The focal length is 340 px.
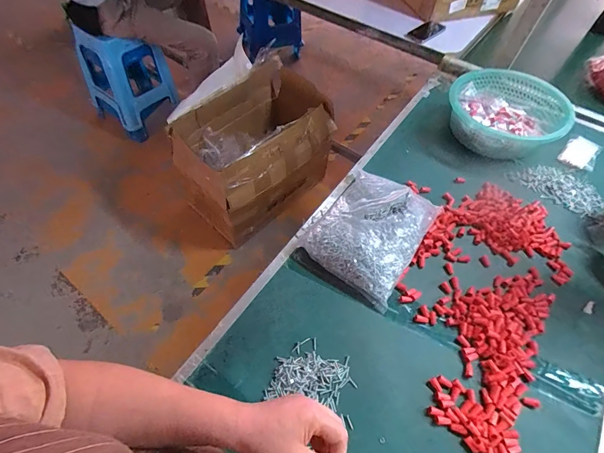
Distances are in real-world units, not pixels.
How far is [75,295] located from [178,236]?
1.582ft

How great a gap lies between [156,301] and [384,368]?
114.0cm

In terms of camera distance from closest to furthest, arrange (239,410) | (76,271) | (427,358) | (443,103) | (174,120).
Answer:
(239,410)
(427,358)
(443,103)
(174,120)
(76,271)

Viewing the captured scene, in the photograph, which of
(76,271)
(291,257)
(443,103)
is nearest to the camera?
(291,257)

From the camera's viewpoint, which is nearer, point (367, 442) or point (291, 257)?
point (367, 442)

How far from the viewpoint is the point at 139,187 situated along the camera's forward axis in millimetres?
1750

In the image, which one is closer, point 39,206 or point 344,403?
point 344,403

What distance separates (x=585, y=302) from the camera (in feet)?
2.229

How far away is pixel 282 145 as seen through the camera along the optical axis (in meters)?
1.318

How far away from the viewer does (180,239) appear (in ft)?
5.150

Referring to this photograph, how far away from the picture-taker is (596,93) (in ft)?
3.584

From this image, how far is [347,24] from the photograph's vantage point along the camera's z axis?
1282 millimetres

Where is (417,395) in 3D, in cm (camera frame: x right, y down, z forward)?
(18.8, 27.6, 57.0)

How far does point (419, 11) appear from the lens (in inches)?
60.83

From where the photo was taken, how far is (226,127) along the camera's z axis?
62.20 inches

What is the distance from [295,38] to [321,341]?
2330mm

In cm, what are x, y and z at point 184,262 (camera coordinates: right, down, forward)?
(-54.1, 16.5, 152.2)

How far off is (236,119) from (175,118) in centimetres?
36.0

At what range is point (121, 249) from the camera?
5.117 feet

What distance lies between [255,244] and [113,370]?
3.916 feet

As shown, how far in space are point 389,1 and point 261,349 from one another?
1740 mm

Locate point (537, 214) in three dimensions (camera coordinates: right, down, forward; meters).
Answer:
(0.519, -0.027, 0.781)

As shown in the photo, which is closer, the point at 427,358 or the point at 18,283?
the point at 427,358
